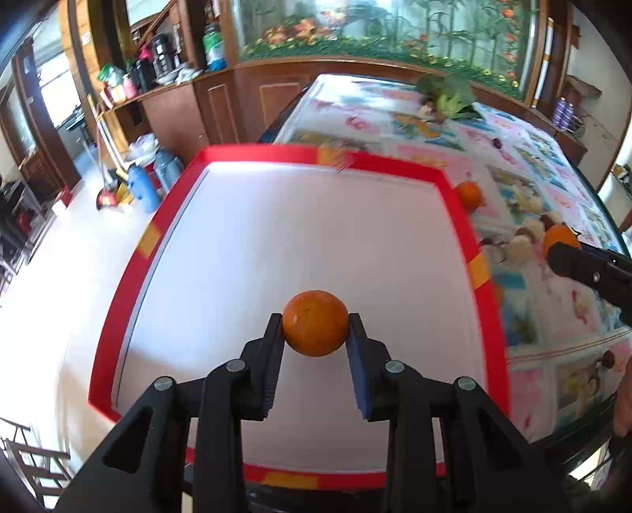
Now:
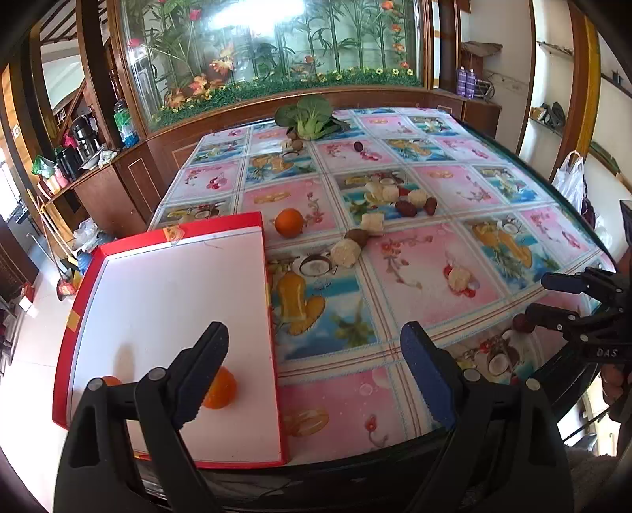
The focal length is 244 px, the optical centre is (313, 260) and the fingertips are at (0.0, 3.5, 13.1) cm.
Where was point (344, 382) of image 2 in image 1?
[517, 378]
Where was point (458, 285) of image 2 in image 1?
[579, 310]
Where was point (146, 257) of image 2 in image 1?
[277, 175]
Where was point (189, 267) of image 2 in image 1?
[350, 203]
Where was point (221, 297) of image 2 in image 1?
[399, 254]
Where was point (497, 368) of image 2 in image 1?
[590, 390]
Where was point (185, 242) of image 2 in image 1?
[346, 172]
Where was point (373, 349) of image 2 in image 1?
[536, 350]
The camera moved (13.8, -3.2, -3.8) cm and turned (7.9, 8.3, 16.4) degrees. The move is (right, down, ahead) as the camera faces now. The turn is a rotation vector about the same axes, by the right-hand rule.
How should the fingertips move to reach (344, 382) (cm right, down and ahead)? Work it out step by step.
Same point in image 1: (517, 378)
Lens distortion: too large to triangulate
Estimated depth ≈ 17.1 cm
Right of the camera ≈ 2.4 cm
Down from the camera ≈ 9.5 cm
From the fingertips = (right, down, depth) - fingertips = (2.4, 9.5, 17.1) - (0.0, 3.5, 13.1) = (2.4, 6.0, 4.0) cm
Between the fingers? no
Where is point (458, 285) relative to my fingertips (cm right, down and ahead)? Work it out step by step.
Same point in image 1: (579, 310)
Lens distortion: too large to triangulate
Estimated depth ≈ 21.7 cm
Right of the camera ≈ 14.9 cm
Down from the camera ≈ 2.6 cm
From the fingertips = (right, down, depth) - fingertips = (14.9, 2.6, 21.7) - (0.0, 3.5, 13.1) = (14.9, -0.9, 8.6) cm
Between the fingers? no
